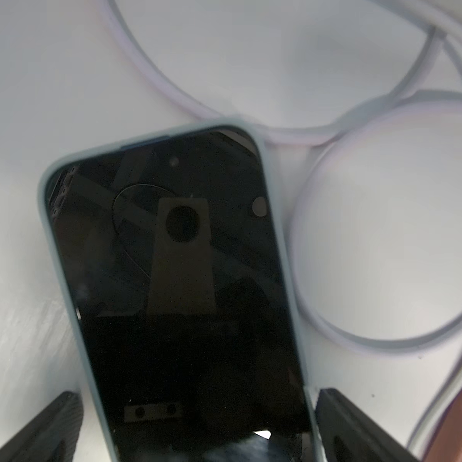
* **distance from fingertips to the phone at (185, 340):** 1.9 centimeters.
